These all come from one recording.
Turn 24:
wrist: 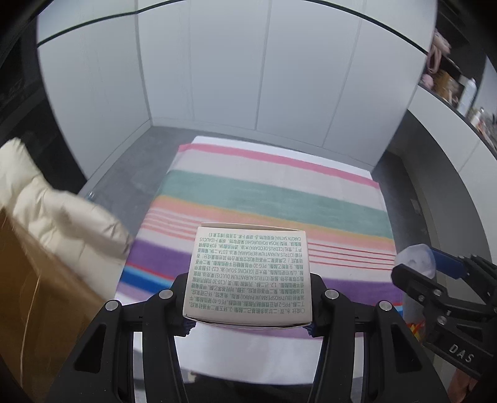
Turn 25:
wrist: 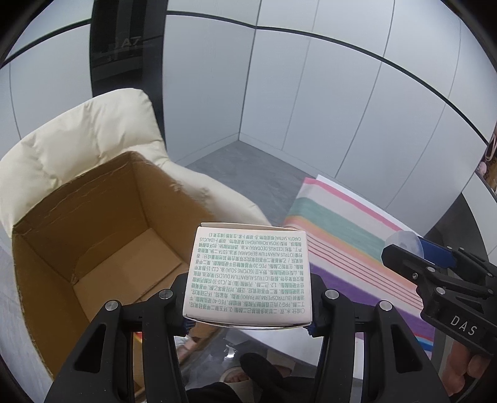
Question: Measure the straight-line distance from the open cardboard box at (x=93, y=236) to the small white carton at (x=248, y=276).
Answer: 39 cm

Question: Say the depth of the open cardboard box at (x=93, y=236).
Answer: 30 cm

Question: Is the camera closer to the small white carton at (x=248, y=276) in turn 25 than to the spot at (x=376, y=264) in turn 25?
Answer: yes

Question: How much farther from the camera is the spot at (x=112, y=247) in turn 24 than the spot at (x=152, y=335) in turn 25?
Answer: 25 cm

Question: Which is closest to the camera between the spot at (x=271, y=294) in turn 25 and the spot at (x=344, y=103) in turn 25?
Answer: the spot at (x=271, y=294) in turn 25

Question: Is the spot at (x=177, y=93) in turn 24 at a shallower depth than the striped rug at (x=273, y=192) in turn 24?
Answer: no

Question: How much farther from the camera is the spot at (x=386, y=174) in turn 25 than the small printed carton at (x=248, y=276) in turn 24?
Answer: 96 cm

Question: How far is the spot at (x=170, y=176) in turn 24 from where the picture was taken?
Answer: 42 cm

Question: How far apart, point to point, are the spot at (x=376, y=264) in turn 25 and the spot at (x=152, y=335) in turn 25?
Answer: 52 cm

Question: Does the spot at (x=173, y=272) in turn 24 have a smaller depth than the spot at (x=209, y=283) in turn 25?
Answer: no

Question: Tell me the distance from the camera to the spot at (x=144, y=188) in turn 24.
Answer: 99 cm

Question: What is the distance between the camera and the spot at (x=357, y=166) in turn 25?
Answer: 115 cm

